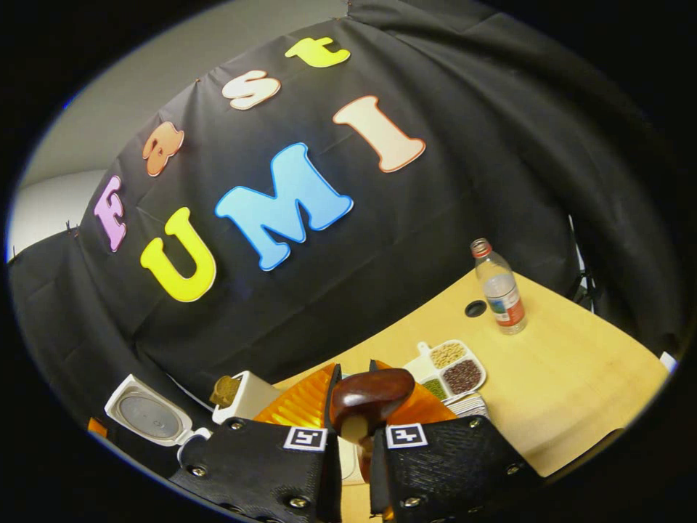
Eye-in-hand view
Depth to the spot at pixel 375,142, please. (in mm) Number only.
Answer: 602
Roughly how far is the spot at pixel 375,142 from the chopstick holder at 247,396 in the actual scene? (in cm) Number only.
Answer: 86.1
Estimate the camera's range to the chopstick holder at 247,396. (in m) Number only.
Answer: 0.450
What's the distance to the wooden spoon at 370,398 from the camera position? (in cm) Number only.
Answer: 6.5
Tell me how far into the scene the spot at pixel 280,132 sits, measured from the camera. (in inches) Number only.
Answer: 23.4
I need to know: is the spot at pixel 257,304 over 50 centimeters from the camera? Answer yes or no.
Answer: Yes.
